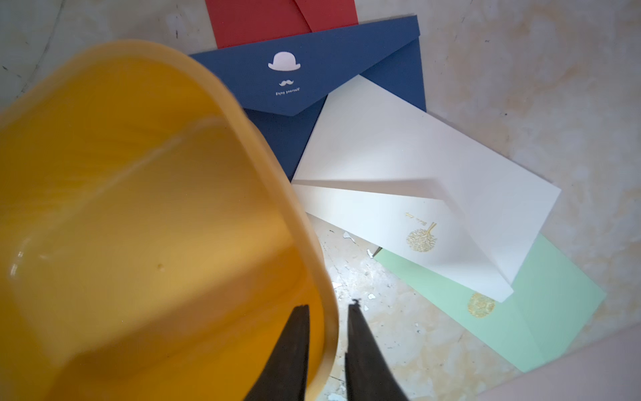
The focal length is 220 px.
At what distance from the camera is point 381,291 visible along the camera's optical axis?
20.2cm

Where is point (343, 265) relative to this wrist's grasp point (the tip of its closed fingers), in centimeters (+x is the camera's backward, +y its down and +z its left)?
(-10.0, 0.9, -1.8)

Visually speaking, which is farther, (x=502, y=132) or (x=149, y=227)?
(x=502, y=132)

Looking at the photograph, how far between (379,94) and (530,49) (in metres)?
0.139

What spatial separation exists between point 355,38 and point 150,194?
185 mm

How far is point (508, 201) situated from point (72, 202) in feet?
1.111

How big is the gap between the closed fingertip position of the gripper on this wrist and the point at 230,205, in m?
0.107

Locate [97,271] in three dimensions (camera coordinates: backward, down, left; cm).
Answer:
(-16.5, 5.5, 16.6)

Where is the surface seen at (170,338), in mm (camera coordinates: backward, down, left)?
(-176, 108, 120)

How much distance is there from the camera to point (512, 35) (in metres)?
0.188

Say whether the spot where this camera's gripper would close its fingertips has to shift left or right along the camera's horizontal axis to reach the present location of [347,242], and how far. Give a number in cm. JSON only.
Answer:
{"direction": "right", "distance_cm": 2.1}

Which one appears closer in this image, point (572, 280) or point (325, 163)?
point (325, 163)

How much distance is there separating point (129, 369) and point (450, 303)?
27.5cm

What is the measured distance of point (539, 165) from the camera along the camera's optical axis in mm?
201

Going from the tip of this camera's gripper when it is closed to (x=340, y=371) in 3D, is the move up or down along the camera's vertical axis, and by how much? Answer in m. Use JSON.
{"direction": "down", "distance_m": 0.105}

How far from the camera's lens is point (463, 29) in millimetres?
183

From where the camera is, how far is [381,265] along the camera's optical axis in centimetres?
19.9

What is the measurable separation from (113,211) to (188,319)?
0.093m

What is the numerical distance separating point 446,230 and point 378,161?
0.268ft

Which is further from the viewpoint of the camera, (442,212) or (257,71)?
(442,212)

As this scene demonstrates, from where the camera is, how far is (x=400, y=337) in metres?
0.210

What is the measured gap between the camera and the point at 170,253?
16.8 centimetres

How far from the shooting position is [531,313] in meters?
0.217

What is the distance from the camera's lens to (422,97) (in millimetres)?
183

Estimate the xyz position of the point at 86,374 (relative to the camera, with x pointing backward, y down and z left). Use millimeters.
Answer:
(-169, 128, 178)
